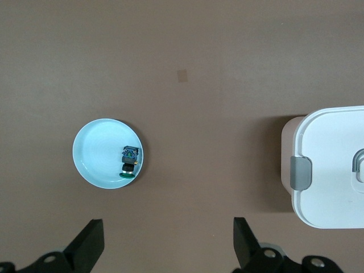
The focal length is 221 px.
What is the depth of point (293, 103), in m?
0.542
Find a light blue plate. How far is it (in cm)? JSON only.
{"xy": [93, 165], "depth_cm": 58.2}
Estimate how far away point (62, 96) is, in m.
0.566
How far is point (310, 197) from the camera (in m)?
0.423
